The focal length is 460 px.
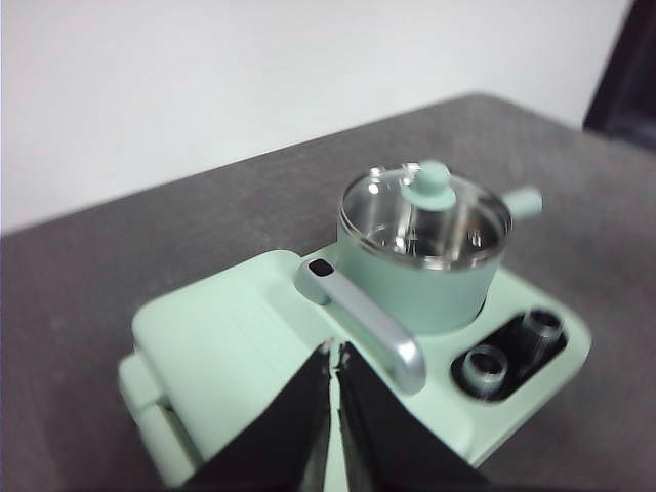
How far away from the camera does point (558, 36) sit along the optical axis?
3.818 feet

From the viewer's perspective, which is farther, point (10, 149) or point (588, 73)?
point (588, 73)

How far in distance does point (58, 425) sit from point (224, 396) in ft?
0.59

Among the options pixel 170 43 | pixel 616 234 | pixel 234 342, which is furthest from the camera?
pixel 616 234

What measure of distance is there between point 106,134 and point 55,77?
0.303 ft

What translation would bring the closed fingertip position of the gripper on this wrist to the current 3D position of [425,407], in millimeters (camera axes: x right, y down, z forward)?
(63, 85, 208)

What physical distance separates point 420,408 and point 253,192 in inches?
18.11

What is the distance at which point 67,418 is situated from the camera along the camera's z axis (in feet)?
1.34

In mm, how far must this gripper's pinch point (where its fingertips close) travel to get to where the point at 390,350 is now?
217

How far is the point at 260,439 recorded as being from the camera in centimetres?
7.8

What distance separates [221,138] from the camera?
0.74 meters

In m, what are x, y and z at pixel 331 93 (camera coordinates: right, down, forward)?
(-0.008, -0.272, 0.830)

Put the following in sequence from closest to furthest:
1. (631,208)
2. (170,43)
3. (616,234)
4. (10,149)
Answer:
1. (10,149)
2. (170,43)
3. (616,234)
4. (631,208)

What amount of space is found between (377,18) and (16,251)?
2.144 ft

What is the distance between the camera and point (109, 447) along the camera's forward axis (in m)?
0.39

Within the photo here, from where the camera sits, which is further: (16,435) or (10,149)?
(10,149)

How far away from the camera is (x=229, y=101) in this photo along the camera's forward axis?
2.346ft

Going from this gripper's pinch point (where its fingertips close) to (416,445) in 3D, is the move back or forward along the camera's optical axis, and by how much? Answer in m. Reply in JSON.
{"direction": "back", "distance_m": 0.048}

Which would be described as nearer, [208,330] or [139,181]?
[208,330]

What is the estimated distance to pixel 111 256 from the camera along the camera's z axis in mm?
576

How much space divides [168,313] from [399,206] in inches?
9.88

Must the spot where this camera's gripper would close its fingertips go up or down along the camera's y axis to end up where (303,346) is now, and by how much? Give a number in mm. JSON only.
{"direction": "down", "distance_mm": 51}

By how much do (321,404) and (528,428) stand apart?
39.2 centimetres

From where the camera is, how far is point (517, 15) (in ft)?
3.37

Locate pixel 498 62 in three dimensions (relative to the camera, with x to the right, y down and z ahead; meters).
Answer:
(0.373, -0.423, 1.073)

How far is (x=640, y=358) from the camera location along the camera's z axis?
1.595 feet

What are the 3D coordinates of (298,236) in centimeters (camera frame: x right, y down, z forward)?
(-5.0, -1.4, 62.5)
